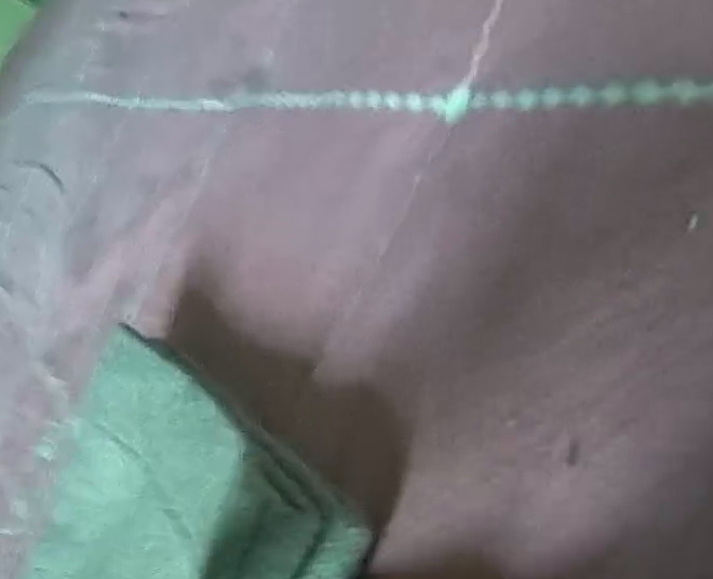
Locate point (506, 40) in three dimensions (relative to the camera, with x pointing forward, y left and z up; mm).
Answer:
(211, -42, 68)

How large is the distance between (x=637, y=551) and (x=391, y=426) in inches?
2.78

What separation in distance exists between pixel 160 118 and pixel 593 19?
0.851ft

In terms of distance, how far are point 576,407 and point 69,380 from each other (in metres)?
0.265

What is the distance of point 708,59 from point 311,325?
0.125m

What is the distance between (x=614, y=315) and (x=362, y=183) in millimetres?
102

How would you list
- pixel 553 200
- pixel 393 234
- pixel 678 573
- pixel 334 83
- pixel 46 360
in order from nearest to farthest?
pixel 678 573, pixel 553 200, pixel 393 234, pixel 334 83, pixel 46 360

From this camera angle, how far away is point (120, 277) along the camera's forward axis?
34.5 cm

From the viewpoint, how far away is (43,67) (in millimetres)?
782

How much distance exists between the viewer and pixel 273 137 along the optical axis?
287 millimetres

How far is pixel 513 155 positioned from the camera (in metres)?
0.190

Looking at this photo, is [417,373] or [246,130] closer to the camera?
[417,373]

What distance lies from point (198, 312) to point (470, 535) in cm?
15.3

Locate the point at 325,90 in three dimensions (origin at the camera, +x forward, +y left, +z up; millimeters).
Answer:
(274, 9, 69)

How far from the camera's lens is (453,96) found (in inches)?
8.56

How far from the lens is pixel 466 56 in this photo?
22.2 cm

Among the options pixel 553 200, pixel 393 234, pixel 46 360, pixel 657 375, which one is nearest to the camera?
pixel 657 375

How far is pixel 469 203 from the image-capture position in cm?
19.4

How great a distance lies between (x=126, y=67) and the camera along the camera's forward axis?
1.626 feet

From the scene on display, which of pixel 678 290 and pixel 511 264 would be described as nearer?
pixel 678 290

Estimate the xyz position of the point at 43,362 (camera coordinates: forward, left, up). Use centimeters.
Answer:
(38.6, 15.8, -3.4)

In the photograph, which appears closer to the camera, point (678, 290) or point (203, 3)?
point (678, 290)

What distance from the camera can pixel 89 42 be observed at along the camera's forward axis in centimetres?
62.4
